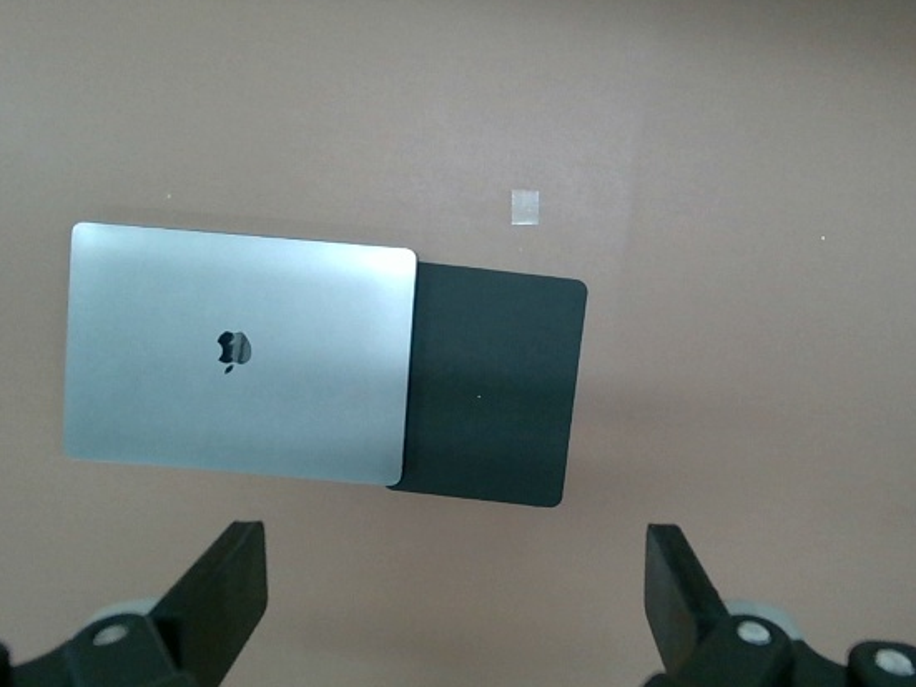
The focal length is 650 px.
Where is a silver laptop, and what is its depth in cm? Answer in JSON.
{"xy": [228, 353], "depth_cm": 56.1}
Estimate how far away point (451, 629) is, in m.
0.589
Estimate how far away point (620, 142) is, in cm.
56.1
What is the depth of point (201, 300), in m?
0.558
